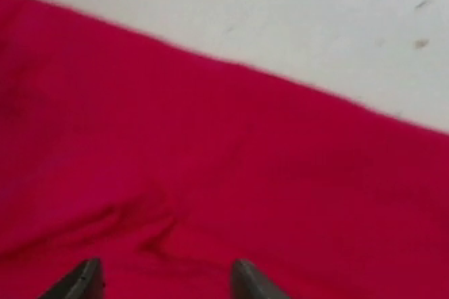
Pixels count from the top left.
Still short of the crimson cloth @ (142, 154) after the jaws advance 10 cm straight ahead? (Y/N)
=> Y
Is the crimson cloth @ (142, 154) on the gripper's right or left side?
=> left
